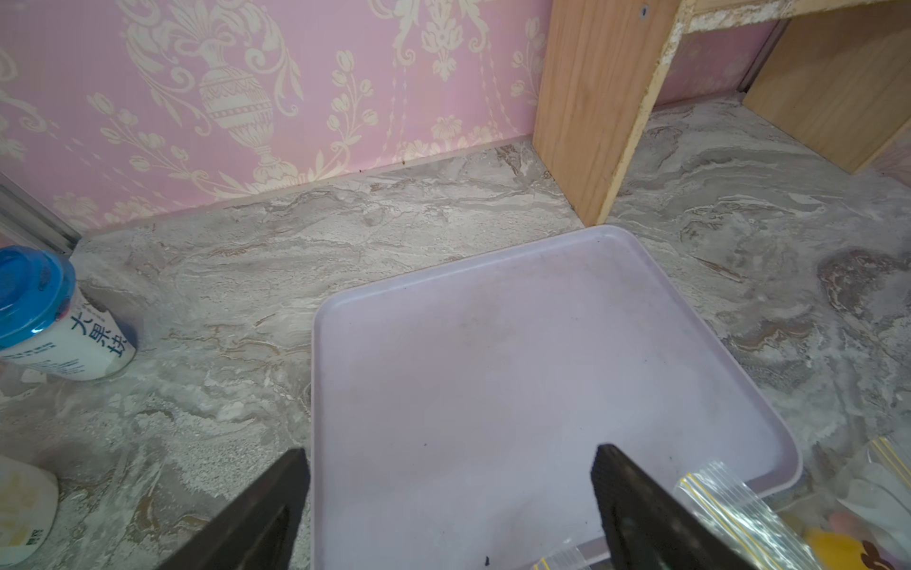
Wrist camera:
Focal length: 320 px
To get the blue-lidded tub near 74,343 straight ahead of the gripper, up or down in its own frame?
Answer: Move down.
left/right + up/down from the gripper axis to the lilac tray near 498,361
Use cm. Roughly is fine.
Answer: Shift 5cm right and 12cm down.
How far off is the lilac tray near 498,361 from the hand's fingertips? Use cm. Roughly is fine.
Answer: 22cm away.
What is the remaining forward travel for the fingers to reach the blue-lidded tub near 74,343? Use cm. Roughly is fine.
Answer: Still 17cm.
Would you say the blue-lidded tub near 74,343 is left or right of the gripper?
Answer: Left, as far as I can tell.
